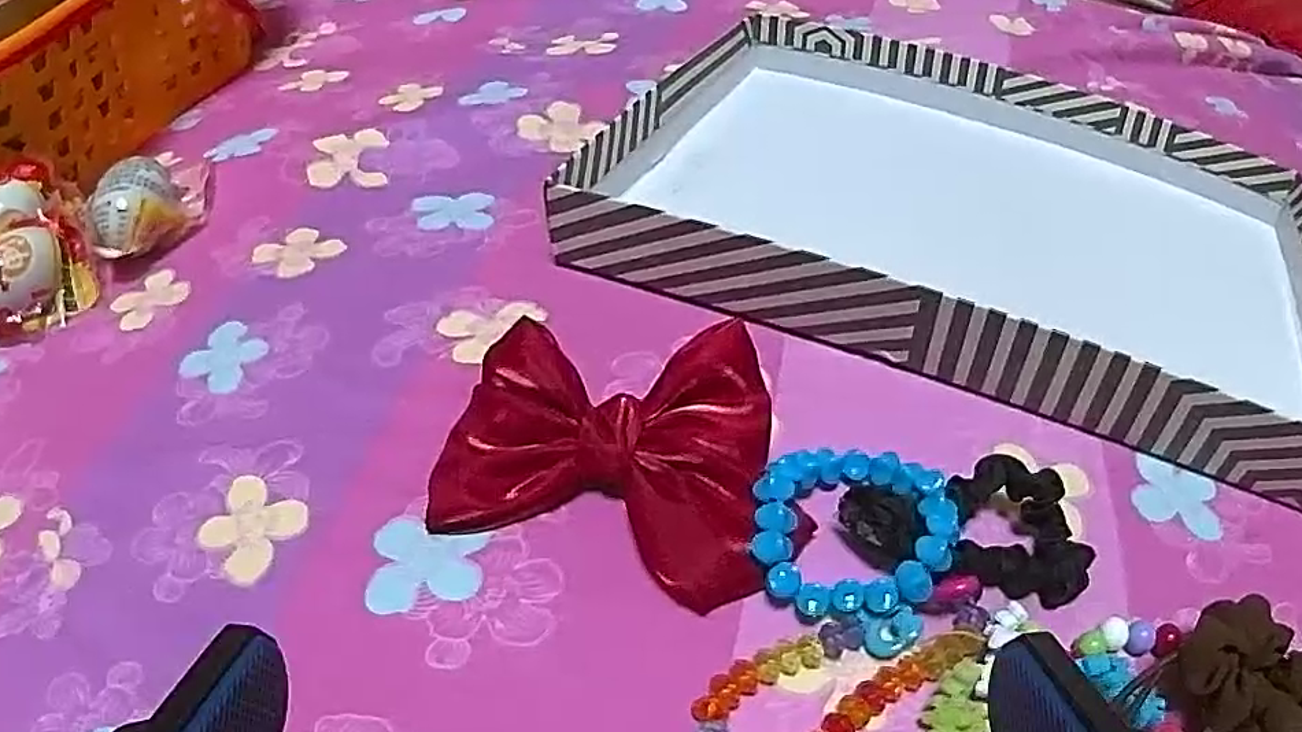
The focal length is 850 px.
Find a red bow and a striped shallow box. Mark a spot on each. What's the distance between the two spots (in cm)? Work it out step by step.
Red bow: at (606, 448), depth ≈ 24.1 cm
Striped shallow box: at (785, 291), depth ≈ 28.7 cm
Difference in the image plane ≈ 8.0 cm
Depth difference = 28.7 − 24.1 = 4.6 cm
Straight-line distance = √(difference in the image plane² + depth difference²) = √(8.0² + 4.6²) = 9.2 cm
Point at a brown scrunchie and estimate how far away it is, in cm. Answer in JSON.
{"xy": [1265, 723], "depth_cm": 15.7}
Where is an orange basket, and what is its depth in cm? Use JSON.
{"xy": [85, 65], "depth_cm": 37.1}
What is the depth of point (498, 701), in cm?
20.5
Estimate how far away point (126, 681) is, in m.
0.205
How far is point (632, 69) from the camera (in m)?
0.480
